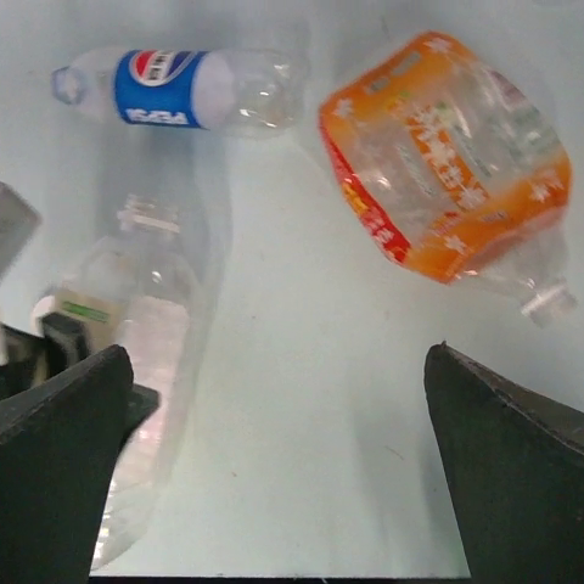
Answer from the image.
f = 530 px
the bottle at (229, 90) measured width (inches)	2.1
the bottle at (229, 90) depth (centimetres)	37.3
